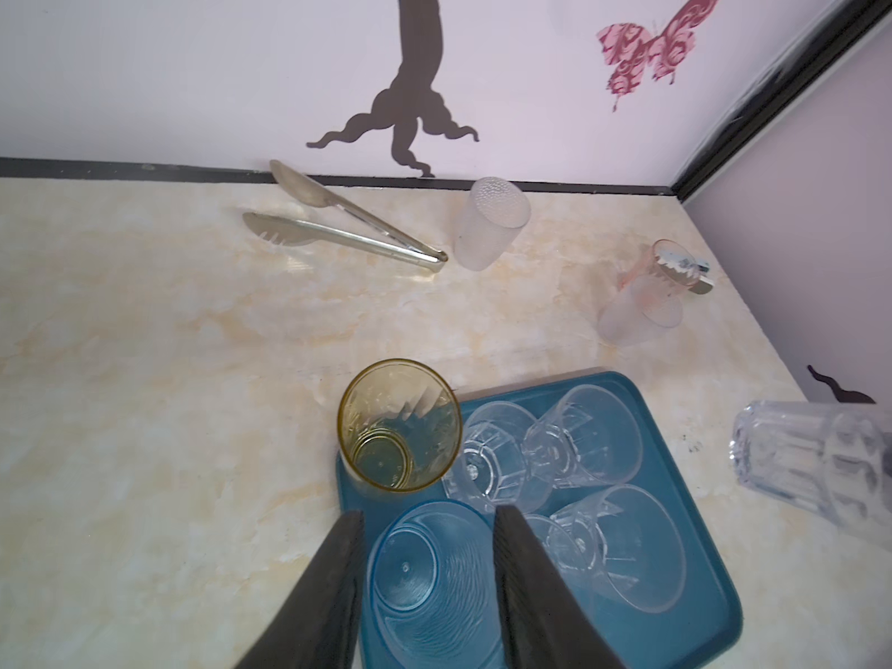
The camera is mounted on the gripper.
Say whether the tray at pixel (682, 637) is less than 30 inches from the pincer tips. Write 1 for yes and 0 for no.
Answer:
1
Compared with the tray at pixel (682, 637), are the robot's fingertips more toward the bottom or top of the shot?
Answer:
top
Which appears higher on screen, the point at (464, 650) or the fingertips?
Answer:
the fingertips
